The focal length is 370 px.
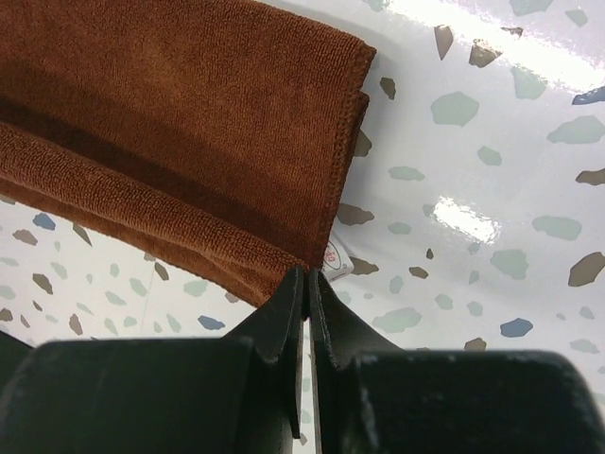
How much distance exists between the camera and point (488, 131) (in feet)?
0.535

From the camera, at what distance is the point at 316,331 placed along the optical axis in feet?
0.279

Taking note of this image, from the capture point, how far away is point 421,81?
0.162 meters

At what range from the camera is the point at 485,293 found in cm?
19.5

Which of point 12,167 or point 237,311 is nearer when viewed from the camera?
point 12,167

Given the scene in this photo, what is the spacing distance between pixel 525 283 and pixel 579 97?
0.089 meters

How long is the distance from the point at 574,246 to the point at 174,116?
20.5 centimetres

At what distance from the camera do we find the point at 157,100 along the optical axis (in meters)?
0.187

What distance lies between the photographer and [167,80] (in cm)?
18.2

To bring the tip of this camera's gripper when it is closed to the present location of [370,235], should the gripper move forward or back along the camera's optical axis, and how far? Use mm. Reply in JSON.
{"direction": "forward", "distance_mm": 48}

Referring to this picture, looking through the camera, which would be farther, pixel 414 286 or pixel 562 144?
pixel 414 286

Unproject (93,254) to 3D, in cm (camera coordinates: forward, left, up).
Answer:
(25.5, 15.0, -1.5)

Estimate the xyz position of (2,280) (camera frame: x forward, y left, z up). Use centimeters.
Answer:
(29.3, 24.5, -3.8)

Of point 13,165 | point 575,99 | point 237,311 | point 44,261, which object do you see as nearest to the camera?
point 575,99

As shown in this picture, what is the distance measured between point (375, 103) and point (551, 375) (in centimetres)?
15.6

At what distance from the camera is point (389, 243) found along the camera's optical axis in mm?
197

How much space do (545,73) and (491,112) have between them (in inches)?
0.94

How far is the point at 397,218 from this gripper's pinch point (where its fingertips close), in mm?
66

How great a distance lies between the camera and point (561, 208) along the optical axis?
0.168 m

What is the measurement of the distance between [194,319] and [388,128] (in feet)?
0.588

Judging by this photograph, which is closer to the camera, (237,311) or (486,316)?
(486,316)

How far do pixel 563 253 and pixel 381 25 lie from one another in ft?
0.443

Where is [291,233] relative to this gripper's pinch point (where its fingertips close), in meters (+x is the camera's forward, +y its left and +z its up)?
(0.036, 0.008, 0.018)

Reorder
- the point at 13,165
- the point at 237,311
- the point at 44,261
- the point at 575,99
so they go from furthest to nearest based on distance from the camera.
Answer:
the point at 44,261 → the point at 237,311 → the point at 13,165 → the point at 575,99

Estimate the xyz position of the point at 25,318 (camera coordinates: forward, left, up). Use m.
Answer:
(0.305, 0.236, -0.071)

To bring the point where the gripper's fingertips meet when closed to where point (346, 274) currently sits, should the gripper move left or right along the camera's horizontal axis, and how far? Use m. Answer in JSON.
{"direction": "right", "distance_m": 0.022}

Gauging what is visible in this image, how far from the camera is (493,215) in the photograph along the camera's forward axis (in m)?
0.177
